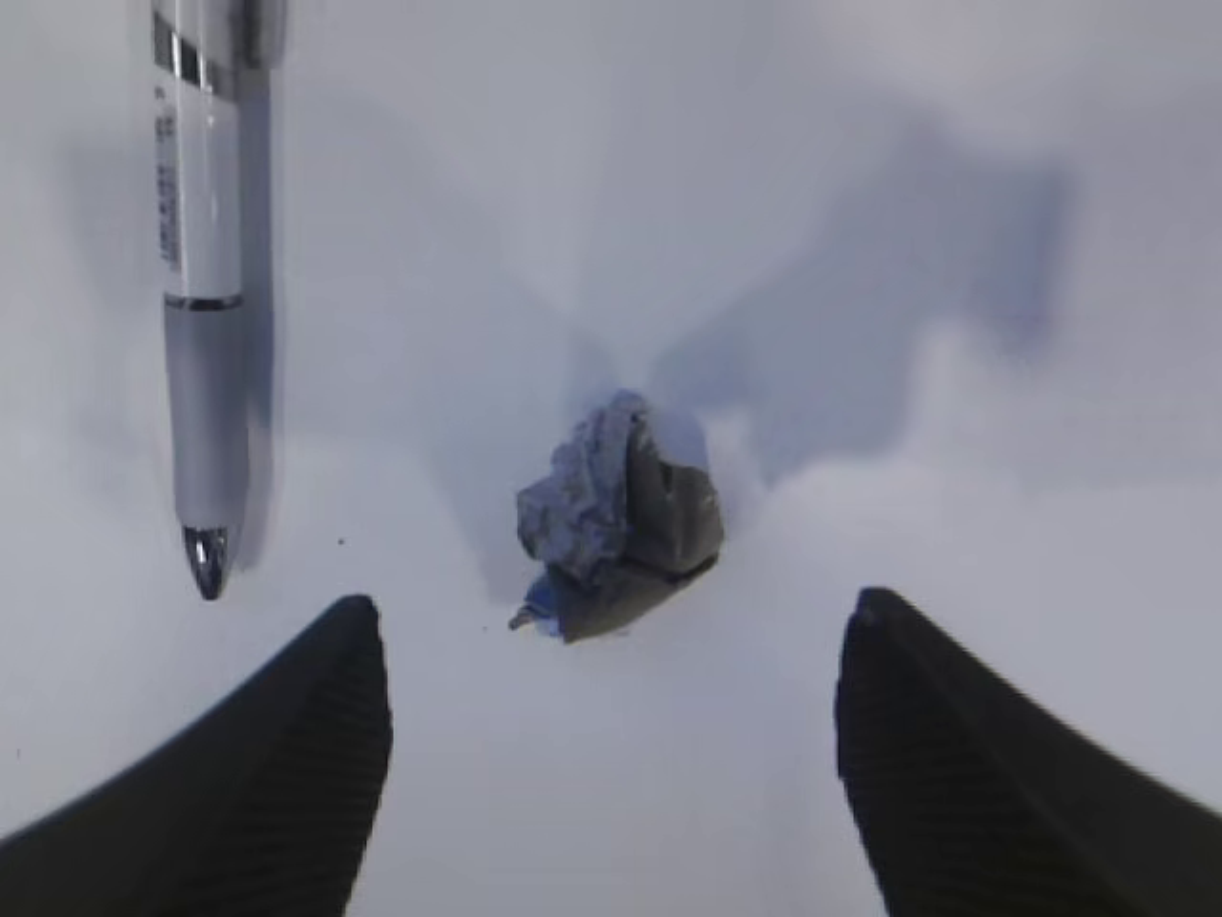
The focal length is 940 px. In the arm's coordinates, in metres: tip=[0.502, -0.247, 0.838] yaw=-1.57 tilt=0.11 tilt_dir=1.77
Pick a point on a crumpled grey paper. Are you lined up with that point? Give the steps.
Crumpled grey paper: at (615, 514)
Where the gripper would land: (618, 530)
Error right in the image: about 0.000 m
Error up in the image: about 0.000 m
Image right, in the arm's axes = (cos(yaw), sin(yaw)) = (cos(-1.57), sin(-1.57)) = (0.001, -1.000)
Image up, in the arm's axes = (-sin(yaw), cos(yaw)) = (1.000, 0.001)
Move = error right * image right + error up * image up = 0.000 * (0.001, -1.000) + 0.000 * (1.000, 0.001) = (0.000, 0.000) m
Goal = tip + move = (0.502, -0.247) + (0.000, 0.000) = (0.502, -0.247) m
Distance to move = sqrt(0.000^2 + 0.000^2) = 0.000 m
Lined up (within 0.02 m)? 0.000 < 0.02, so yes
